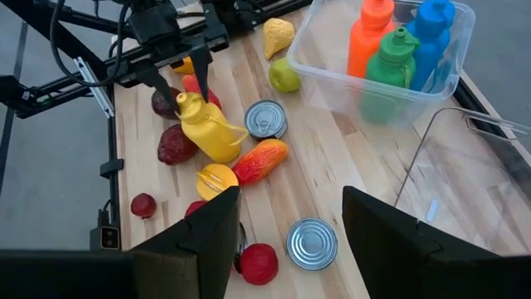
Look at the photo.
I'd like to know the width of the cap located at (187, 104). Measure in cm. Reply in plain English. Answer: The width across the cap located at (187, 104) works out to 3.4 cm.
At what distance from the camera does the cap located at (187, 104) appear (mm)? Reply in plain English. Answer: The distance from the camera to the cap located at (187, 104) is 406 mm.
